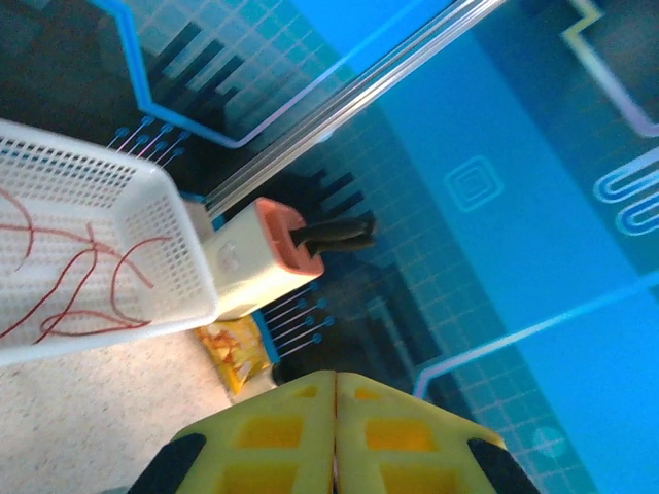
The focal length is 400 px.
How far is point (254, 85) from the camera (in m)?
0.644
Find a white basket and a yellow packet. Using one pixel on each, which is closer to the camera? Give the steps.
White basket: pixel (74, 184), depth ≈ 53.5 cm
Yellow packet: pixel (232, 342), depth ≈ 63.7 cm
Comparison: 53.5 < 63.7
Answer: white basket
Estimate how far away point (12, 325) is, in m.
0.427
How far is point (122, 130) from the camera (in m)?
0.610
